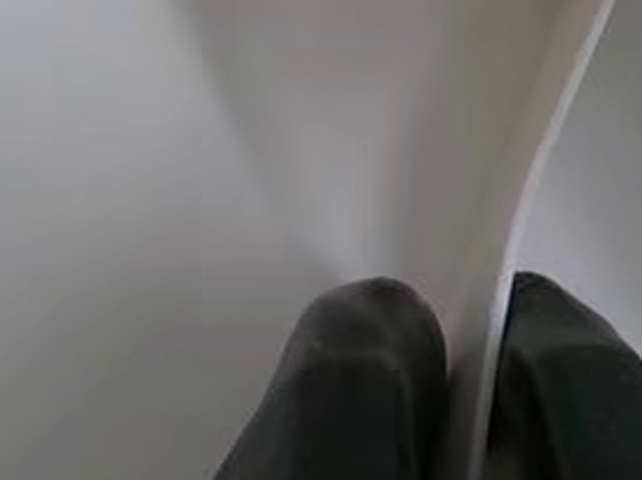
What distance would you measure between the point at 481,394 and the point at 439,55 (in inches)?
2.99

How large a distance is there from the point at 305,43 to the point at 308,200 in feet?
0.092

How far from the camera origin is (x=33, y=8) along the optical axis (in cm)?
14.6

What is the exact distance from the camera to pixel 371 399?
6.8 cm

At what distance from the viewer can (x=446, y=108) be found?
0.137 meters

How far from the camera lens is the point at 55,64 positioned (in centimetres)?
13.9

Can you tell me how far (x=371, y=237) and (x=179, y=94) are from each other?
0.037 meters

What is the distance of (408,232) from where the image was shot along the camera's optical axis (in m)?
0.126

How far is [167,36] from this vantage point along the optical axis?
14.6 centimetres

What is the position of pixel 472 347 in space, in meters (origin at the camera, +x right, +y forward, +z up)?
(0.013, 0.081, -0.009)

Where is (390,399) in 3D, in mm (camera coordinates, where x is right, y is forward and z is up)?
(5, 69, -12)

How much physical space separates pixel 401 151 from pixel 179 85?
34 millimetres

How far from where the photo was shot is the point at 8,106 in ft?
0.442

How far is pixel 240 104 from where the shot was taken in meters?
0.140

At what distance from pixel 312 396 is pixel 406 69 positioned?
0.082m

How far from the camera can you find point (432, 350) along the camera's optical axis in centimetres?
7.9

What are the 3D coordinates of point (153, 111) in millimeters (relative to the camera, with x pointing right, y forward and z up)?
(-24, 138, 18)
